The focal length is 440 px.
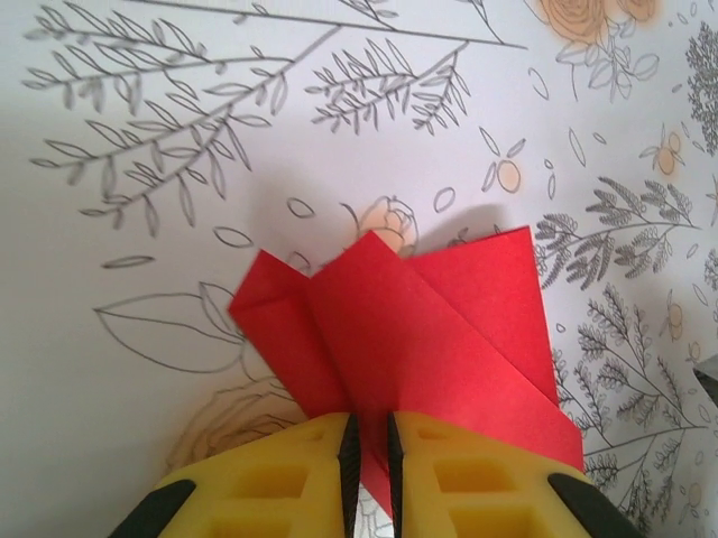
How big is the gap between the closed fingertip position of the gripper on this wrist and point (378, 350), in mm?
17

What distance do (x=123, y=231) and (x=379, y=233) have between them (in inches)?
2.08

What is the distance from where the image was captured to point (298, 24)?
95 millimetres

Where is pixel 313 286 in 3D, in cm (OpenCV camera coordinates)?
(-1.0, 0.3, 9.0)

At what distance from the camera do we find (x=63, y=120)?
73mm

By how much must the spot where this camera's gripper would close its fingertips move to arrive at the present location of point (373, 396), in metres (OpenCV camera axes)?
(0.000, -0.007, 0.001)

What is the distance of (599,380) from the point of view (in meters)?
0.141

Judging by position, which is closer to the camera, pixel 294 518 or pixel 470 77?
pixel 294 518

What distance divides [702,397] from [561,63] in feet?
0.469

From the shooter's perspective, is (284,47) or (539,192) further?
(539,192)

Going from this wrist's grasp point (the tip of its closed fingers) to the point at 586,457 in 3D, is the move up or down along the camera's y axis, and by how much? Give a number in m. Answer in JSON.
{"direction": "down", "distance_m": 0.025}

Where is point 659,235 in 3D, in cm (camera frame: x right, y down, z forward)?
(11.2, -1.3, 16.4)

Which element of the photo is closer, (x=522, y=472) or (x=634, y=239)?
(x=522, y=472)

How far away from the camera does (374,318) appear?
95mm

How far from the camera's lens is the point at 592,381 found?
0.140m

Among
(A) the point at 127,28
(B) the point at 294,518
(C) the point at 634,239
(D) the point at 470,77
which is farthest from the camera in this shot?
(C) the point at 634,239

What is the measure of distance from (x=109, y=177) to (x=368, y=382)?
0.064 meters

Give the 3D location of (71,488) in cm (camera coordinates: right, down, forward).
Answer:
(-4.8, 3.6, 7.1)

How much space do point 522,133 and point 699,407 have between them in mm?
136

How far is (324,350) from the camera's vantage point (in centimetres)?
9.1

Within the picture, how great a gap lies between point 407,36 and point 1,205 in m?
0.094

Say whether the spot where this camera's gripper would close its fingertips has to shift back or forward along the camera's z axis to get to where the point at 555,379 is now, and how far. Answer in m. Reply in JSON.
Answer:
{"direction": "forward", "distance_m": 0.037}

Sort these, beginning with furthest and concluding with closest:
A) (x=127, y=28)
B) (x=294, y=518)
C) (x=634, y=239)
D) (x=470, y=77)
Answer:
(x=634, y=239), (x=470, y=77), (x=127, y=28), (x=294, y=518)

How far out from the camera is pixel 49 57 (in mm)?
72

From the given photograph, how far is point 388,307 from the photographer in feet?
0.319

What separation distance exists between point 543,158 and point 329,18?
0.075 m

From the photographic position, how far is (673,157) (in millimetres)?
172
